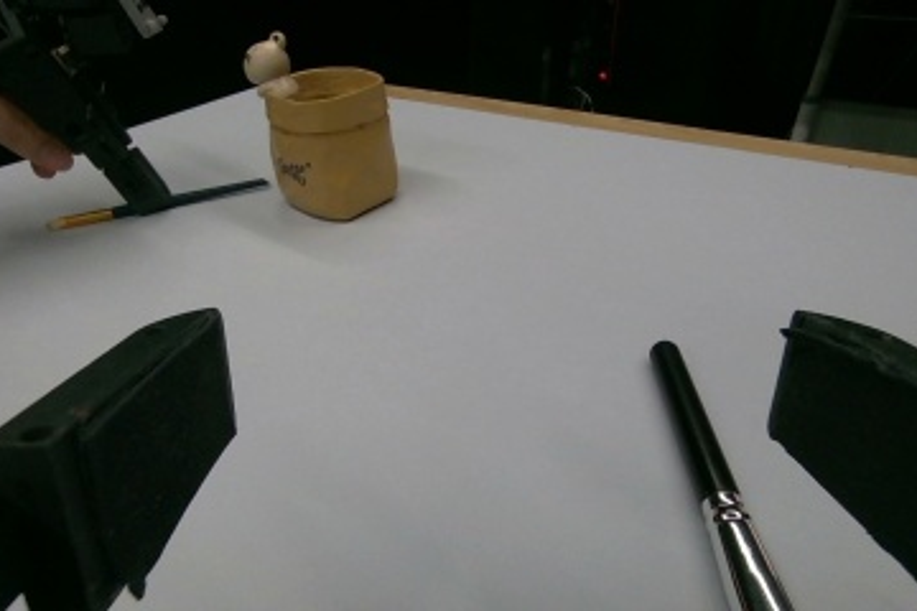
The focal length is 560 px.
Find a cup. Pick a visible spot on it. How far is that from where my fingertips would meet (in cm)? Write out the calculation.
Where the fingertips would meet: at (493, 338), depth: about 11.2 cm
Cup: at (332, 146), depth: about 32.4 cm
Forward = object depth - fingertip depth = 32.4 - 11.2 = 21.2 cm
Right of the fingertips: about -7.8 cm
Down from the fingertips: about -10.0 cm
Straight-line distance = sqrt(forward^2 + right^2 + down^2) = sqrt(21.2^2 + (-7.8)^2 + (-10.0)^2) = 24.7 cm
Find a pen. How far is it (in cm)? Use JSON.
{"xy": [750, 576], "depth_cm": 14.2}
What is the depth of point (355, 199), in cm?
34.5
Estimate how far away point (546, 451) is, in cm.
19.4
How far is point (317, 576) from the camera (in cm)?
16.4
